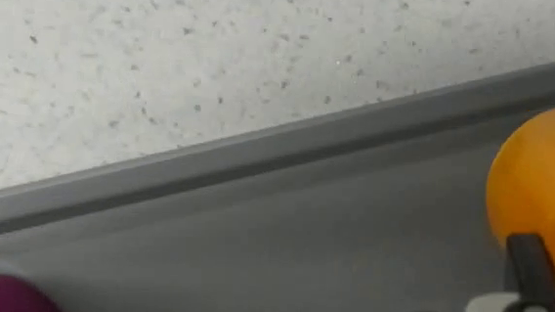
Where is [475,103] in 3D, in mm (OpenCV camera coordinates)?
(74, -20, 260)

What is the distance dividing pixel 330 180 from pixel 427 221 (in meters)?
0.043

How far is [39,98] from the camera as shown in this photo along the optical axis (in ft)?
0.897

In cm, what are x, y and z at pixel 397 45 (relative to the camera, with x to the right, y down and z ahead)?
(4.4, -4.1, 26.2)

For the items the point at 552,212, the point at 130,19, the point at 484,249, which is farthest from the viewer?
the point at 484,249

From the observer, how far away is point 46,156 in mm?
281

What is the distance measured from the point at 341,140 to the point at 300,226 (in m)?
0.041

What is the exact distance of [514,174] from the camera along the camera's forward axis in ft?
0.673

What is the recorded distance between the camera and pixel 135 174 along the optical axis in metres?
0.274

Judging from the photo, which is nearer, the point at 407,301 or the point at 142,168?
the point at 142,168

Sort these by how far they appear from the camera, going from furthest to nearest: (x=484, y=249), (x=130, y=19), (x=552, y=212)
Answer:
(x=484, y=249) → (x=130, y=19) → (x=552, y=212)

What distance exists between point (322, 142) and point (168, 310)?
0.096 meters

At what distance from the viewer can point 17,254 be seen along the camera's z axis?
11.44 inches

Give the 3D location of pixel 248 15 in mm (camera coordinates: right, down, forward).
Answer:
(-9, -49, 261)

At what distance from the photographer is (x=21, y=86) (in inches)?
10.71

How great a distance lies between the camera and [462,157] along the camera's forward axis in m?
0.272

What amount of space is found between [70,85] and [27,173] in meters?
0.039

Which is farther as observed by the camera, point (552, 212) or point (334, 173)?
point (334, 173)

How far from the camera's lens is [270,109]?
0.272 metres

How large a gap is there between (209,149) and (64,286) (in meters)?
0.082

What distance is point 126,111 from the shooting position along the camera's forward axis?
0.274 metres

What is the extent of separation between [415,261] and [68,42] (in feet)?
0.500

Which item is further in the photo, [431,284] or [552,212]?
[431,284]
